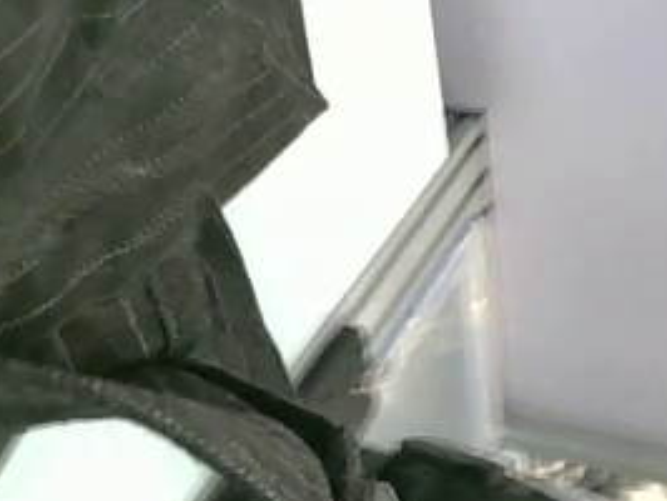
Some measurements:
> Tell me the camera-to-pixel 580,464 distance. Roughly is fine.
Around 81 cm.
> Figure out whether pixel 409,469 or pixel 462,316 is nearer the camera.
Should be pixel 409,469.
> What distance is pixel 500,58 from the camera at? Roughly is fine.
That's 67 cm.
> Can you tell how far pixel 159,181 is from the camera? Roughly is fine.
That's 36 cm.
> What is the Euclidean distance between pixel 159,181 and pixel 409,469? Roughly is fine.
The distance is about 18 cm.
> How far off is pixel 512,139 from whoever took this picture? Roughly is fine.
Maybe 71 cm.
